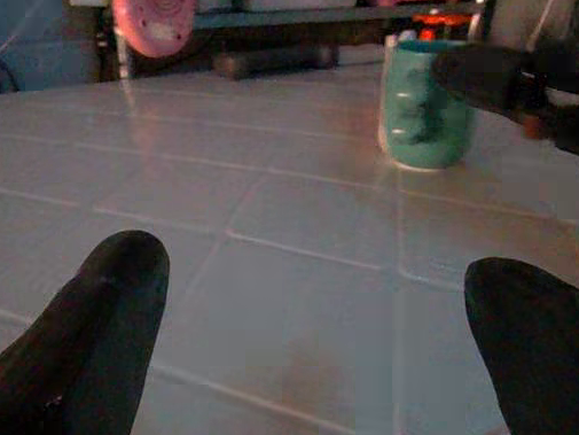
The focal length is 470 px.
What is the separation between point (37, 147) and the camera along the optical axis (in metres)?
0.441

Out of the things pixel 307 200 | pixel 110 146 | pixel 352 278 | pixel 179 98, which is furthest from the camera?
pixel 179 98

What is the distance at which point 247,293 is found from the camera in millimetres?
233

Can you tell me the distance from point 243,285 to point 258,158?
182 millimetres

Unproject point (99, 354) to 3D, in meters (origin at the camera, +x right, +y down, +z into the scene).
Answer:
(-0.027, 0.020, 0.066)

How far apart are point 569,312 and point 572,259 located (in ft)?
0.717

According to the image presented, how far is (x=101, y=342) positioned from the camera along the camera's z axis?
0.067 m

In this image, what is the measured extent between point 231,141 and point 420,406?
32.3 centimetres

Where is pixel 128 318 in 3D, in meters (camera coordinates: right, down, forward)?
(-0.027, 0.017, 0.077)

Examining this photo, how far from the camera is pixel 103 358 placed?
0.067 m

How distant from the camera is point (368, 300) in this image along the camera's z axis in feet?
0.742

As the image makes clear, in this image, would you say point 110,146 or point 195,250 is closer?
point 195,250

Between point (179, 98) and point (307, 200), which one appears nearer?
point (307, 200)

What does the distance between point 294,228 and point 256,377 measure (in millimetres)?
122

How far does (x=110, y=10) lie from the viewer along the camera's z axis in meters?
0.666

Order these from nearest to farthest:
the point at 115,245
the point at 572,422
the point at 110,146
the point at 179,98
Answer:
the point at 572,422 → the point at 115,245 → the point at 110,146 → the point at 179,98

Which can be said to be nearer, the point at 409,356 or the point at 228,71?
the point at 409,356

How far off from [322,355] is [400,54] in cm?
24.3

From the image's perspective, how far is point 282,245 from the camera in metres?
0.274

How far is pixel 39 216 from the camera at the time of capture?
12.33 inches

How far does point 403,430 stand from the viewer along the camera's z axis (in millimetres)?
160

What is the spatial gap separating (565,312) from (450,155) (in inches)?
12.30

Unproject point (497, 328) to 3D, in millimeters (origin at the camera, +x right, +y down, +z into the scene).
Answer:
(39, 21, 86)
